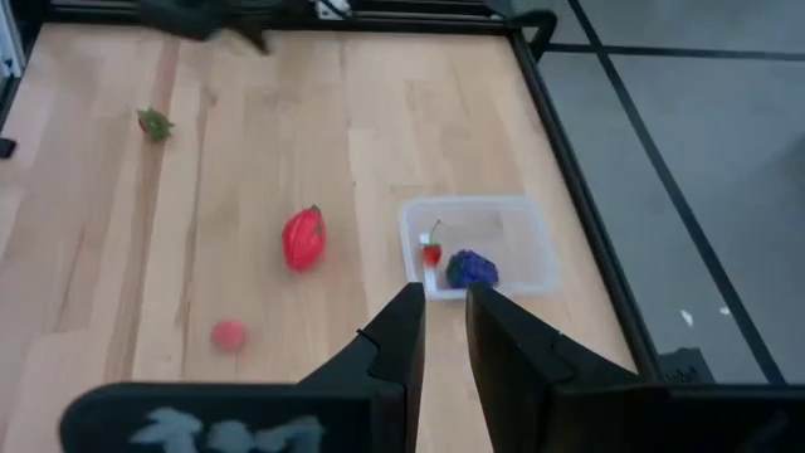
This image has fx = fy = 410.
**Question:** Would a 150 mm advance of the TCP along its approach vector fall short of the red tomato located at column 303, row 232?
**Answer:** yep

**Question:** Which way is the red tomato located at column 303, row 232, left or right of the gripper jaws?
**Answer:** The red tomato located at column 303, row 232 lies to the gripper's left.

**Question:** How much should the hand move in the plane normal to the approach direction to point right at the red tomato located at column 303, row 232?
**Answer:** The alignment correction needed for the red tomato located at column 303, row 232 in the gripper's frame is 121 mm left and 103 mm down.

